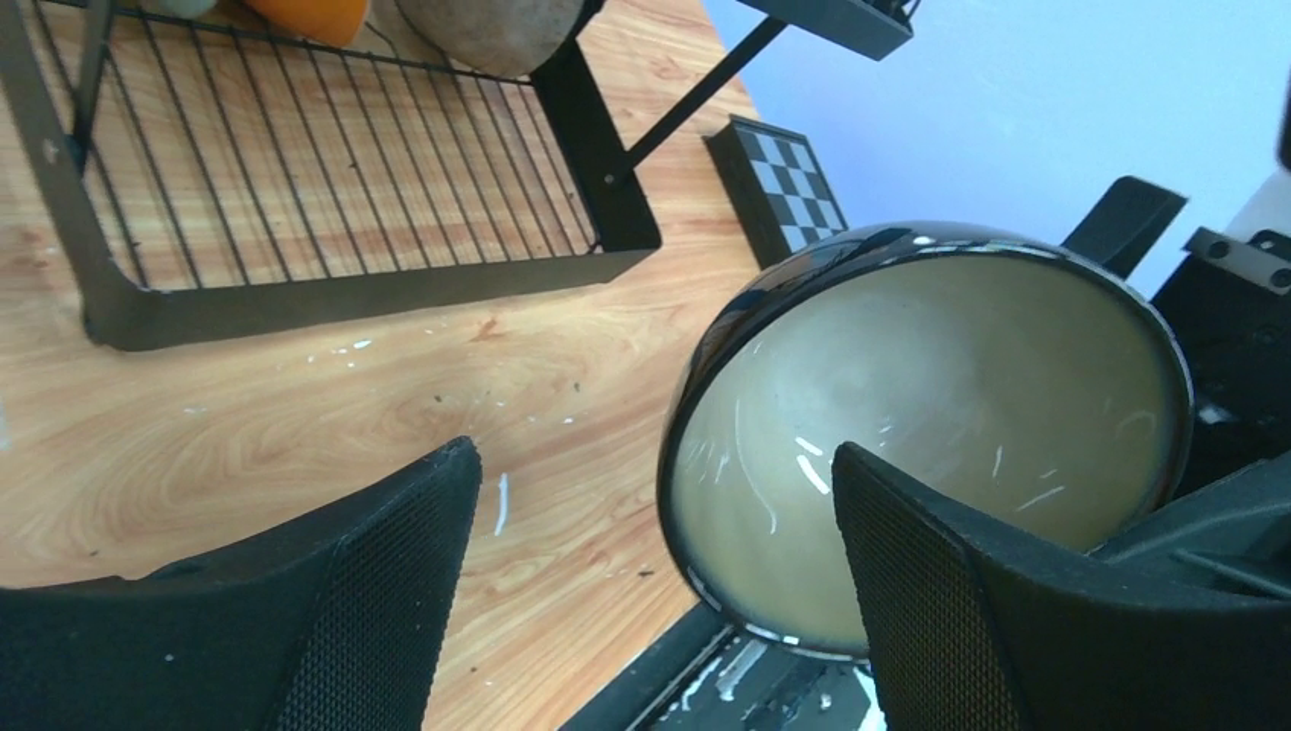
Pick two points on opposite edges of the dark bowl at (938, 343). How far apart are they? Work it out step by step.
Actual size: about 11.7 cm
Edge pixels: (664, 534), (1147, 304)
Size in pixels = sqrt((1147 - 664)^2 + (534 - 304)^2) = 535 px
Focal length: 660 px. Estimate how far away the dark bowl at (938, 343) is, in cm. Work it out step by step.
Depth = focal length * actual size / size in pixels = 660 * 11.7 / 535 = 14.4 cm
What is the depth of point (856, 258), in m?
0.13
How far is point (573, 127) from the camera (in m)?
0.44
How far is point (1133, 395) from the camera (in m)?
0.15
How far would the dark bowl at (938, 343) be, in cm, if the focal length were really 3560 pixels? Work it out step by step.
Depth = focal length * actual size / size in pixels = 3560 * 11.7 / 535 = 77.9 cm
